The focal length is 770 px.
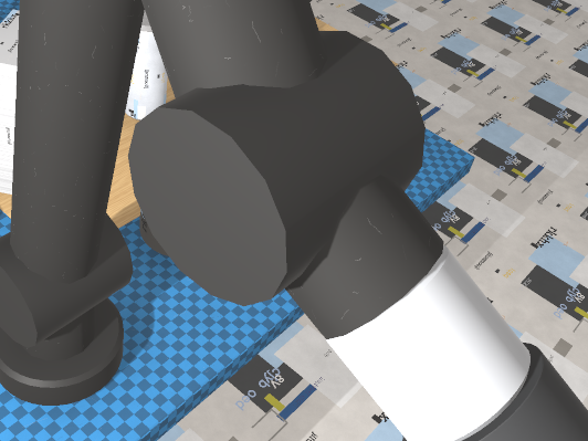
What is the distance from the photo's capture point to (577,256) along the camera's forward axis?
6.730 feet

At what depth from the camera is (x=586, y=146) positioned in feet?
7.985

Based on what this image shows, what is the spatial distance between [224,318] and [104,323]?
0.122 m

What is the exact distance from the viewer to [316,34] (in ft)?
1.002

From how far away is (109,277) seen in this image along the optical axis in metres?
0.604

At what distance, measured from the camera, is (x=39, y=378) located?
62.6 centimetres

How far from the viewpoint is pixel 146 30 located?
0.851 metres

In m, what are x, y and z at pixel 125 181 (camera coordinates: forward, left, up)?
(0.860, 0.190, 0.044)

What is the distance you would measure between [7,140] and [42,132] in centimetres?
34.8

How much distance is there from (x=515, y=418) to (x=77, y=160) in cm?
29.7

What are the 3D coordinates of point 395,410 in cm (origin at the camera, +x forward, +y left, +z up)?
(31.8, -4.2, -7.8)

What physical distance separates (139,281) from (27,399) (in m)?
0.165

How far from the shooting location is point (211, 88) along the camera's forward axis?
0.290 m

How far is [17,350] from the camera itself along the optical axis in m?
0.641

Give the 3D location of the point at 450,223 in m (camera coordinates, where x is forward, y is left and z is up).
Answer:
(2.065, -0.419, -0.008)

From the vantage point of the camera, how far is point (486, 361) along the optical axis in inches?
12.04
